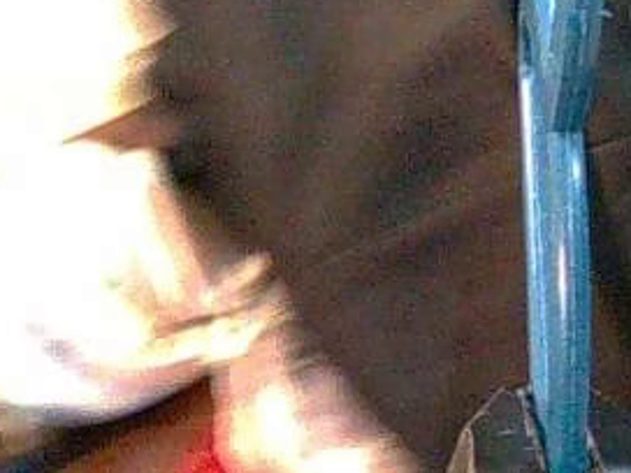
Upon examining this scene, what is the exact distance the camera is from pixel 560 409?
8.4 centimetres

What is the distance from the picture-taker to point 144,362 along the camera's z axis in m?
0.38

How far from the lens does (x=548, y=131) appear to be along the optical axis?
0.09 metres

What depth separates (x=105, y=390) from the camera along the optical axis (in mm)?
386

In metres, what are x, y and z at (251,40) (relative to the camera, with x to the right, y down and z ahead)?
(-0.015, -0.048, 0.241)

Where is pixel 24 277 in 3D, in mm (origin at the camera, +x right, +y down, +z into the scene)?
(-113, 17, 393)

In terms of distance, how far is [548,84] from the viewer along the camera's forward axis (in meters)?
0.09

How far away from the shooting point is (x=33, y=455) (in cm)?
39.5

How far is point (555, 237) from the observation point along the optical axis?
87 millimetres

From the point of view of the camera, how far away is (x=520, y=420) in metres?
0.09

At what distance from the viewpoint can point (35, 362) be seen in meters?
0.39

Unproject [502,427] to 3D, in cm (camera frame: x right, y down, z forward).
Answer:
(1.8, 1.9, 9.1)
